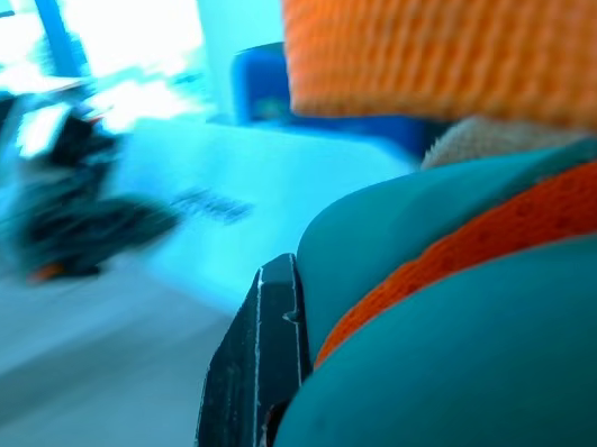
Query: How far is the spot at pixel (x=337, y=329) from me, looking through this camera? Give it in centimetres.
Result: 6.2 cm
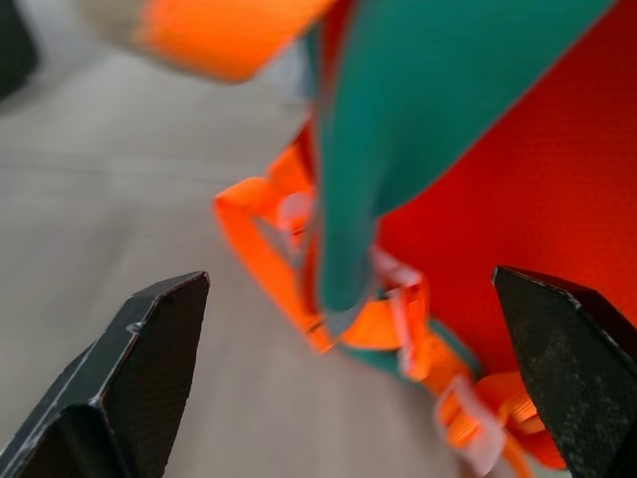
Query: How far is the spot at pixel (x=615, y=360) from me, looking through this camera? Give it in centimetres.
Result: 6.3 cm
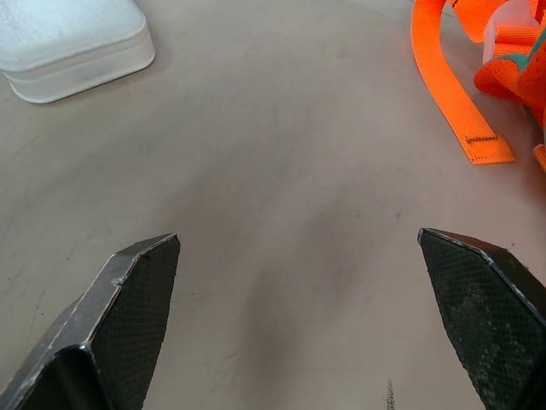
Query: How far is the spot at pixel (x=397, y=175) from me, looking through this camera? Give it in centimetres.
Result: 17.3 cm
